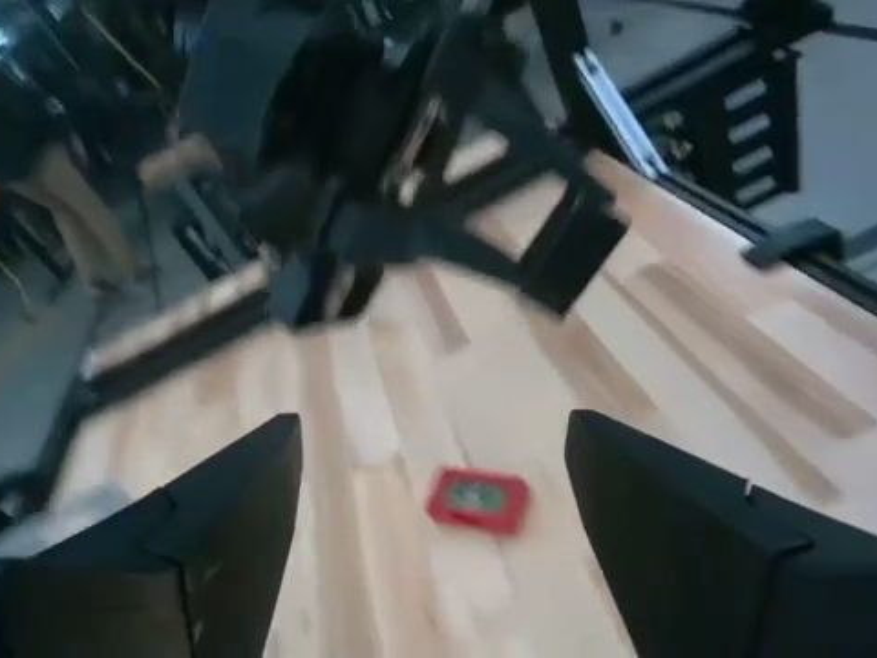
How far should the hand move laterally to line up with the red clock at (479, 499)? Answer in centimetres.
That's 5.0 cm right.
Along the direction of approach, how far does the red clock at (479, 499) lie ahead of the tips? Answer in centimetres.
23.4 cm more.
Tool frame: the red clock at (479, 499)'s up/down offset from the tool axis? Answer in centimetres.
Nudge it 18.0 cm down.
